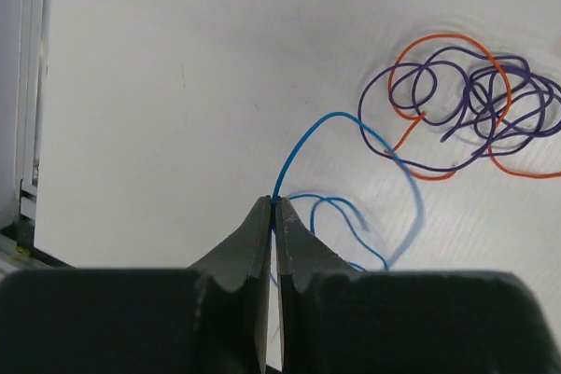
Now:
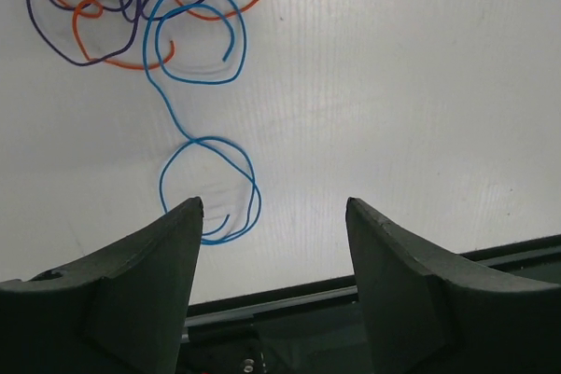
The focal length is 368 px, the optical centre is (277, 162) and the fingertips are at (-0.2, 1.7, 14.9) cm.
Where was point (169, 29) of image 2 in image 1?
[461, 164]
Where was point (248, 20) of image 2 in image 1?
[534, 186]
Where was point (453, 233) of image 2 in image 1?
out of view
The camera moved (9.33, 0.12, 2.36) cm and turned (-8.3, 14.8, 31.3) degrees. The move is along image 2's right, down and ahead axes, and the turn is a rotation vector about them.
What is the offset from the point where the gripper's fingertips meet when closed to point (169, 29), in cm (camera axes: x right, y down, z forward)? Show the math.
In image 1: (461, 164)
Lens distortion: small
Corrected for the turn = (461, 164) rotated by (8.3, -14.8, -31.3) degrees = (323, 48)
Disparity in x = 323 − 169 = 154 px
Pixels from centre = 323 − 277 = 46 px
Depth = (focal length × move right − pixels from centre × move ahead) / disparity = (368 × 9.33 − 46 × 2.36) / 154 = (3433.44 − 108.56) / 154 = 3324.88 / 154 = 21.6 cm
Right of the camera = (x − centre x) × depth / focal length = (169 − 277) × 21.6 / 368 = -6.3 cm
Down from the camera = (y − centre y) × depth / focal length = (29 − 162) × 21.6 / 368 = -7.8 cm
From the fingertips = (right, down, depth) − fingertips = (-6.3, -7.8, 21.6) − (-0.2, 1.7, 14.9) = (-6.1, -9.5, 6.7) cm
Between the fingers? no
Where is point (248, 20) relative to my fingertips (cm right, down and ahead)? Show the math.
In image 1: (534, 186)
Lens distortion: small
Corrected for the turn = (534, 186) rotated by (8.3, -14.8, -31.3) degrees = (385, 36)
Disparity in x = 385 − 248 = 137 px
Pixels from centre = 385 − 277 = 108 px
Depth = (focal length × move right − pixels from centre × move ahead) / disparity = (368 × 9.33 − 108 × 2.36) / 137 = (3433.44 − 254.88) / 137 = 3178.56 / 137 = 23.2 cm
Right of the camera = (x − centre x) × depth / focal length = (248 − 277) × 23.2 / 368 = -1.8 cm
Down from the camera = (y − centre y) × depth / focal length = (20 − 162) × 23.2 / 368 = -9.0 cm
From the fingertips = (right, down, depth) − fingertips = (-1.8, -9.0, 23.2) − (-0.2, 1.7, 14.9) = (-1.6, -10.7, 8.3) cm
Between the fingers? no
